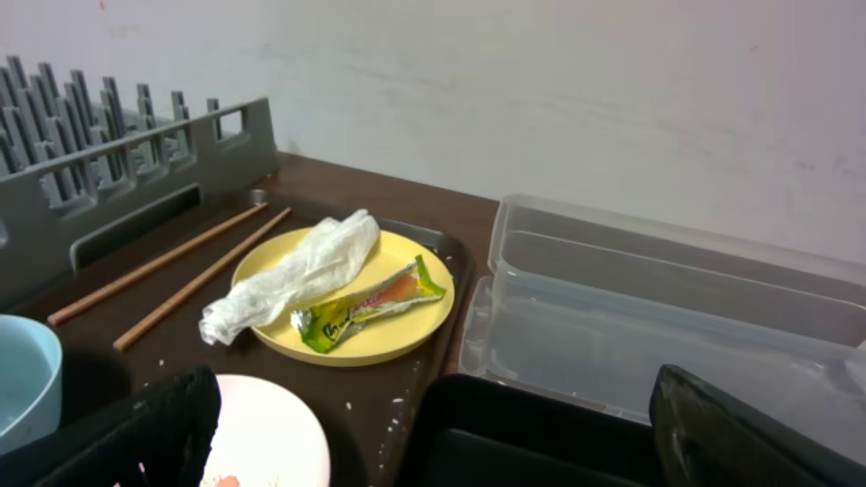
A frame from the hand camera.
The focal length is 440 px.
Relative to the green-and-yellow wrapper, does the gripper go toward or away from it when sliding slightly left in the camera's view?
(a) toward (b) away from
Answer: a
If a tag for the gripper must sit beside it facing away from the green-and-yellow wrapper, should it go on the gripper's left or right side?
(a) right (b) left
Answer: a
